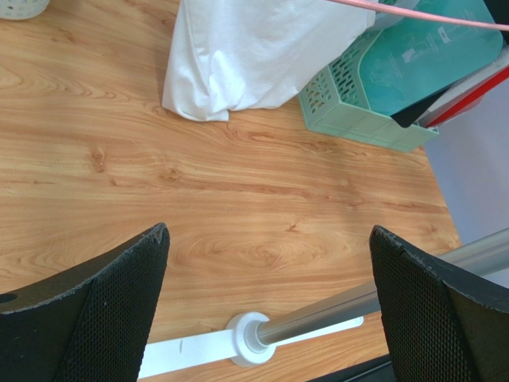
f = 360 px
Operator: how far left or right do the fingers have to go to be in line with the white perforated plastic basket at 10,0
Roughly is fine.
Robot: Left by 29 centimeters
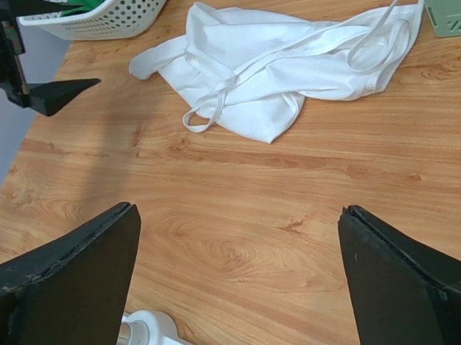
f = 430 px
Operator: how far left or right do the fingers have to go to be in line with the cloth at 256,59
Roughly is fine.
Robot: Right by 2 centimeters
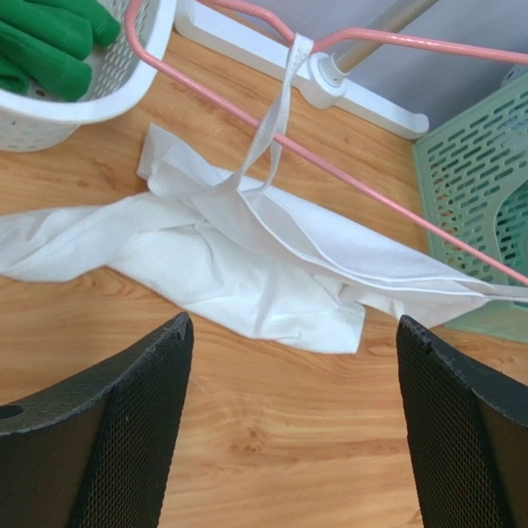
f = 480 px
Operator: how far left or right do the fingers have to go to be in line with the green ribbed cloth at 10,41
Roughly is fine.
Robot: Left by 16 centimeters
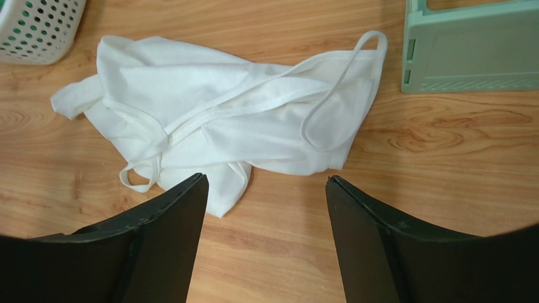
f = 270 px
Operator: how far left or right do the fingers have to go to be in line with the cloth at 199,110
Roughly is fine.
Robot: Left by 6 centimeters
